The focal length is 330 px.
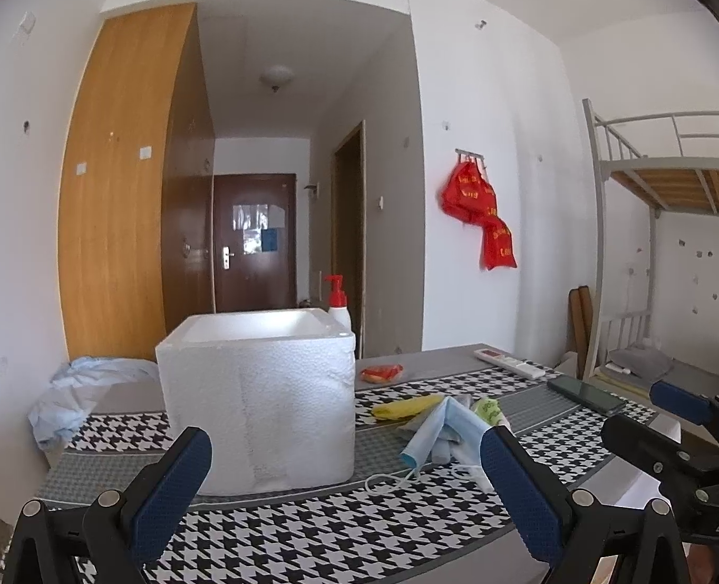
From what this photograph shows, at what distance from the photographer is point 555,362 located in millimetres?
2114

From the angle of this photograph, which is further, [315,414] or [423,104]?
[423,104]

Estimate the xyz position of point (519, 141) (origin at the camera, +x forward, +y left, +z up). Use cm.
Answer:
(178.8, -104.5, 101.7)

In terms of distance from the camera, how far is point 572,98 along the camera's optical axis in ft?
6.608

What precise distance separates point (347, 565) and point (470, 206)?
1.602 meters

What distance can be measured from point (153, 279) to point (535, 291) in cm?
219.9

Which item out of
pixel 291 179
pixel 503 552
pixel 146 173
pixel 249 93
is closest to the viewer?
pixel 503 552

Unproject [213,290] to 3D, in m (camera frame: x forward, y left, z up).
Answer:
(3.648, 1.751, 0.056)

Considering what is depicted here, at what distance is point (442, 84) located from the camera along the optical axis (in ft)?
5.105

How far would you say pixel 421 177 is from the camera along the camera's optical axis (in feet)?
5.241

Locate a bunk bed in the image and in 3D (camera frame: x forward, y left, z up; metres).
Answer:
(602, 230), at (1.214, -1.152, 0.334)

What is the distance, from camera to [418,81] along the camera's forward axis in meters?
1.509

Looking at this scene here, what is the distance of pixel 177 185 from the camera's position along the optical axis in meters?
1.570

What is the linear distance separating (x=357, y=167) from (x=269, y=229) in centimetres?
148.0

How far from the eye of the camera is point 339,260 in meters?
3.016

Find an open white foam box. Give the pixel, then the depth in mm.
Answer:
(259, 399), 259 mm

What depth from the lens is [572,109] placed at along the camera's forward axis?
79.37 inches

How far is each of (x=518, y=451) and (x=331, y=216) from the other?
3.118 meters

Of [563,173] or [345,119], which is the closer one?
[563,173]
